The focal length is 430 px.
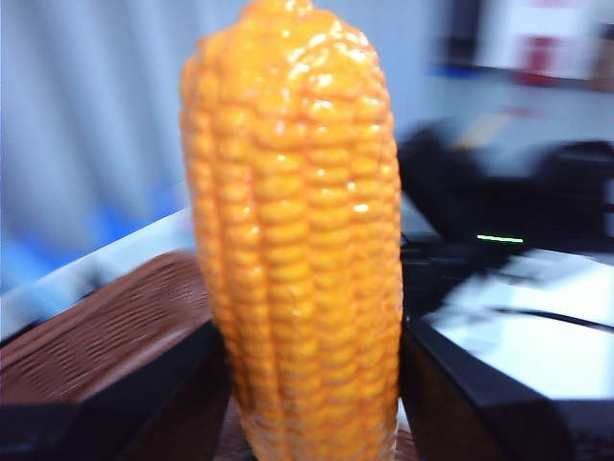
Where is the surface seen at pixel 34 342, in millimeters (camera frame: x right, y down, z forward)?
(-195, 78, 305)

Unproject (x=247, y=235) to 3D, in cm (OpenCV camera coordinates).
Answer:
(-1.4, 0.1, 9.3)

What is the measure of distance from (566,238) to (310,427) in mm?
243

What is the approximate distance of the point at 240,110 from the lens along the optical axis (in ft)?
0.281

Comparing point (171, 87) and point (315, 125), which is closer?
point (315, 125)

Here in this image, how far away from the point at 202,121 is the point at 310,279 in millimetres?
40

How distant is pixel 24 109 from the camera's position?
0.648 metres

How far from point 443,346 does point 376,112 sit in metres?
0.060

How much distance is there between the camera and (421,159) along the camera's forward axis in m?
0.285

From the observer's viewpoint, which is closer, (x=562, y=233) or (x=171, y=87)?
(x=562, y=233)

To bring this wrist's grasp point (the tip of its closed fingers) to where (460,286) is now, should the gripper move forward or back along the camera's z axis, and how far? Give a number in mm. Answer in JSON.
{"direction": "forward", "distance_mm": 172}

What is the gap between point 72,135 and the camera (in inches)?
28.47

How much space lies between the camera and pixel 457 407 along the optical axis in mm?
92

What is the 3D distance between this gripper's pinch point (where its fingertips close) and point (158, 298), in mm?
272

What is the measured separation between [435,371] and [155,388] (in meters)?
0.062

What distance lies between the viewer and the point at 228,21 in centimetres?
88.5

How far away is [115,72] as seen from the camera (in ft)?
2.472

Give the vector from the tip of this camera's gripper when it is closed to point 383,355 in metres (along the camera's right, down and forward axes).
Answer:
(0.017, 0.004, -0.024)

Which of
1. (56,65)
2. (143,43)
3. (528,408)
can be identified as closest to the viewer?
(528,408)

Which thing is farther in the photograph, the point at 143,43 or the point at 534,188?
the point at 143,43

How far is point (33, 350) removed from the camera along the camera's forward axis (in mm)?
306

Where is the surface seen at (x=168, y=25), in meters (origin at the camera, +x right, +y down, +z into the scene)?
(-0.265, -0.373, 0.795)

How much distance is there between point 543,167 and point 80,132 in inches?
28.66

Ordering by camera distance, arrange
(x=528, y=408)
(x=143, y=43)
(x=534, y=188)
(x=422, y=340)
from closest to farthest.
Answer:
(x=528, y=408)
(x=422, y=340)
(x=534, y=188)
(x=143, y=43)

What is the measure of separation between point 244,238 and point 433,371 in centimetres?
5.4

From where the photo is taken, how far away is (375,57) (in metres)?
0.096

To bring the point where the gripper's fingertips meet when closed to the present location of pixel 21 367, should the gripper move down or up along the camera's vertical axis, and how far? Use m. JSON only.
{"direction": "down", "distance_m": 0.068}
